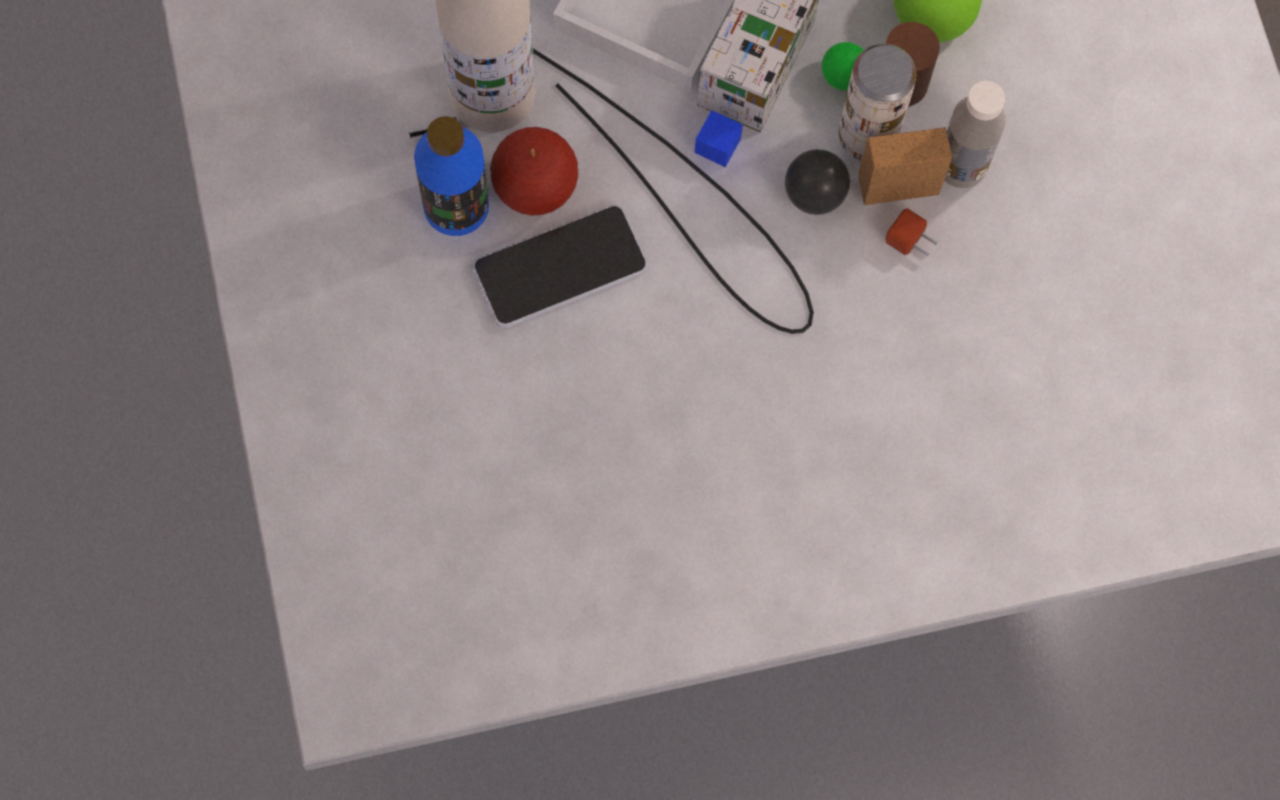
- Give me the range from the camera to the block at (x=718, y=138). Answer in centimetres. Answer in JSON.
- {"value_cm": 207}
- Give me the range from the camera to the spot at (x=254, y=414). Answer in centimetres. Answer in JSON.
- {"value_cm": 202}
- Give me the range from the camera to the phone at (x=559, y=266). Answer in centimetres. Answer in JSON.
- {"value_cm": 205}
